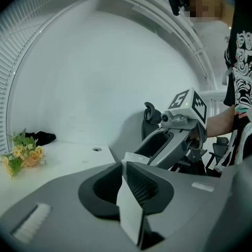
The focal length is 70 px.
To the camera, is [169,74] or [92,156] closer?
[92,156]

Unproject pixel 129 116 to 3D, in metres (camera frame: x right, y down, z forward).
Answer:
(0.030, -0.089, 0.680)

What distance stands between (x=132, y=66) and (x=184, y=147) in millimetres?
838

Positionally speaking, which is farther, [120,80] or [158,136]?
[120,80]

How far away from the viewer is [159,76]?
78.4 centimetres

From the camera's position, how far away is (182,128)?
0.398ft

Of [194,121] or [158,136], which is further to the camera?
[158,136]

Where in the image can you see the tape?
(131, 209)

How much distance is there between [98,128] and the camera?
0.58m

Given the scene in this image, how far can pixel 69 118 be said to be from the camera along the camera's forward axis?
1.582ft

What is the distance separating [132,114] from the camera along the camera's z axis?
27.17 inches

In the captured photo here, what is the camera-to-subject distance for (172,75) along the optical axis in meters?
0.89

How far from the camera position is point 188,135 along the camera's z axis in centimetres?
11.4

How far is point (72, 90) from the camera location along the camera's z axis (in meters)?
0.47

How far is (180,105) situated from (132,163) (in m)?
0.14

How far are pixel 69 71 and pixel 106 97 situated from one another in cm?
39.0

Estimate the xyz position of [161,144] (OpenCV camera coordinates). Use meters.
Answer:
(0.089, 0.046, 0.173)

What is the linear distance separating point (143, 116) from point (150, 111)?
10.3 centimetres
